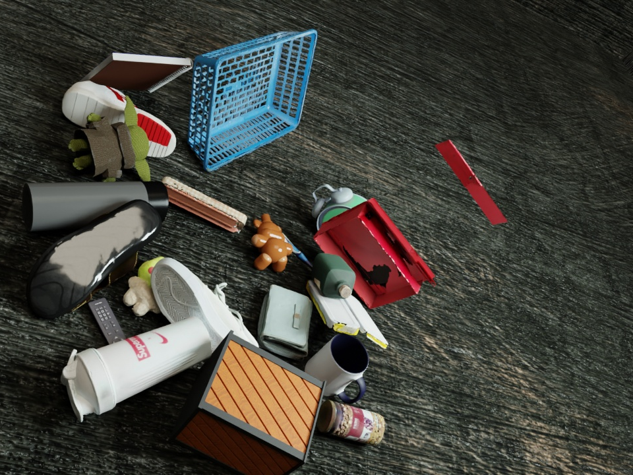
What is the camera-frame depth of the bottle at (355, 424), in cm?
105.6
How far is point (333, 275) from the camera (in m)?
1.139
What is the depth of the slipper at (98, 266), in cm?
101.8
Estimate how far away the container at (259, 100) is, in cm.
136.2
